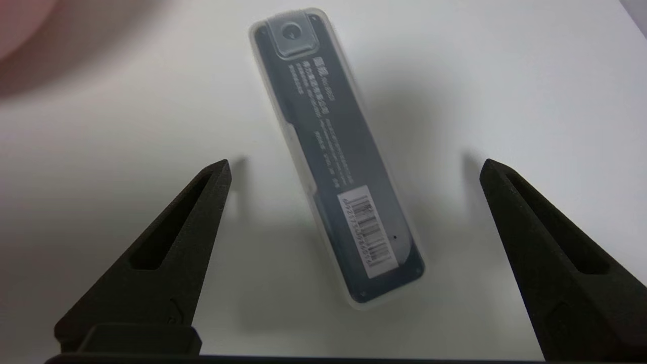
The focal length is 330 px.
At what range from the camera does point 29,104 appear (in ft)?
0.466

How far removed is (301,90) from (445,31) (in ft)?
0.320

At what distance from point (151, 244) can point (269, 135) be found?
0.085 metres

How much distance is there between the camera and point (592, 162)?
0.596 ft

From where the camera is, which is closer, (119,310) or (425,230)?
(119,310)

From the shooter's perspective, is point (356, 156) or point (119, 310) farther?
point (356, 156)

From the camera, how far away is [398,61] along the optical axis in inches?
6.85

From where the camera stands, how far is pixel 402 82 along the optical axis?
0.172 m

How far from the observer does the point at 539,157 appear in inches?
6.96

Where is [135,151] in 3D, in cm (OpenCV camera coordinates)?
(-8.5, -1.5, 14.5)

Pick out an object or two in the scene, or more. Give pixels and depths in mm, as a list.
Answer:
- slim dark grey case (338,157): 141 mm

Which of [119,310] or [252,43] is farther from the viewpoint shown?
[252,43]

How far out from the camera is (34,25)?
14.2 centimetres

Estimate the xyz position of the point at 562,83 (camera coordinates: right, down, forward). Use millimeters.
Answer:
(137, -59, 189)

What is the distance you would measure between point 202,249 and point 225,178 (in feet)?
0.104

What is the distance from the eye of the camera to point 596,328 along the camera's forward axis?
0.064m

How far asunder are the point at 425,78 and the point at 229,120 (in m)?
0.104

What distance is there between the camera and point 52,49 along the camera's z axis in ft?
0.484
